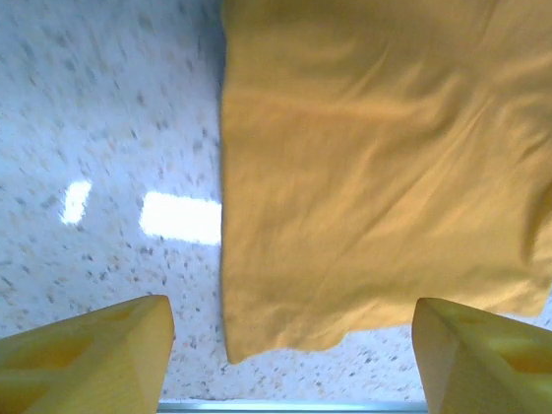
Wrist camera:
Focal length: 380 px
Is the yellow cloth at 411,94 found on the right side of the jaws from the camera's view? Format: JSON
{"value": true}
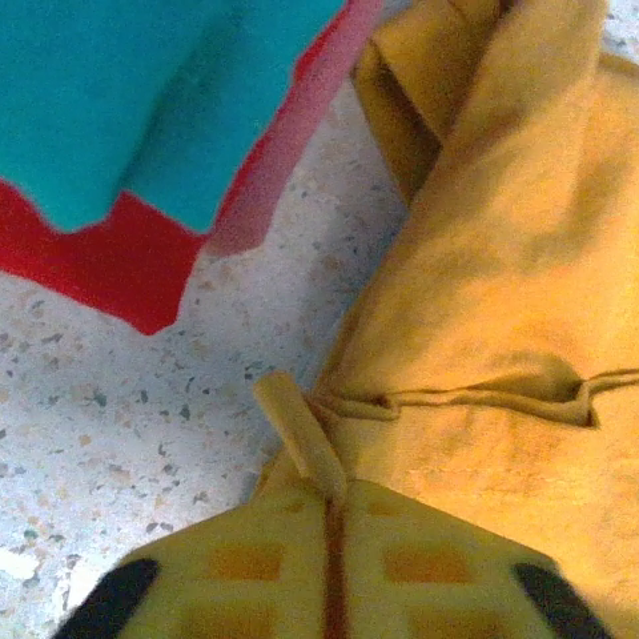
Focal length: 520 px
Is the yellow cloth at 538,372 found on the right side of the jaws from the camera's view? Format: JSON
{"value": true}
